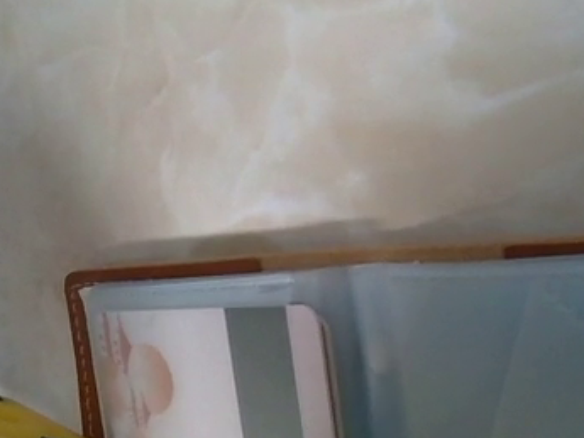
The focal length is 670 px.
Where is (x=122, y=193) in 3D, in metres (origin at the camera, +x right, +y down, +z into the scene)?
(-0.034, -0.005, 0.136)

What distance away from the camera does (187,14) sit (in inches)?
4.65

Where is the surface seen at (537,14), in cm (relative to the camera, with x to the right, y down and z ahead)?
(2.8, -2.4, 7.9)

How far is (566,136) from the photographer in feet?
0.253

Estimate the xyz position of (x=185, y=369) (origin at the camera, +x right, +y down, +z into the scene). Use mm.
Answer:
(-20, 28, 121)

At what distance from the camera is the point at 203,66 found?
117 millimetres

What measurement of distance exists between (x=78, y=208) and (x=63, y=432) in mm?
48

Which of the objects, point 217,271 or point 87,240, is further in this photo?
point 87,240

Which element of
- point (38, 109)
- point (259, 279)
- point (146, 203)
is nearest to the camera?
point (259, 279)

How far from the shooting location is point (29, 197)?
161 mm

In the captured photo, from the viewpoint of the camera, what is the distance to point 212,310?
0.115m

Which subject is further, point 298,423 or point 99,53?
point 99,53

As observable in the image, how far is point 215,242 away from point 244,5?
39 millimetres

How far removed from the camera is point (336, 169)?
10.0 centimetres

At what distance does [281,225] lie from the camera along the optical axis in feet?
0.355

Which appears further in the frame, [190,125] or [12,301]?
[12,301]

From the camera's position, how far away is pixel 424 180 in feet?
0.296

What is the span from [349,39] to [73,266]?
0.087 m

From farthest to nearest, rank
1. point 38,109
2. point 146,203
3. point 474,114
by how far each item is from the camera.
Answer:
point 38,109 → point 146,203 → point 474,114

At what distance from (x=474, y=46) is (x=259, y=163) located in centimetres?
4.0

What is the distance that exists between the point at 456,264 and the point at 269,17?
1.88 inches

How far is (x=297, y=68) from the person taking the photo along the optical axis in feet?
0.338

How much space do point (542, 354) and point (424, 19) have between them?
4.5 centimetres
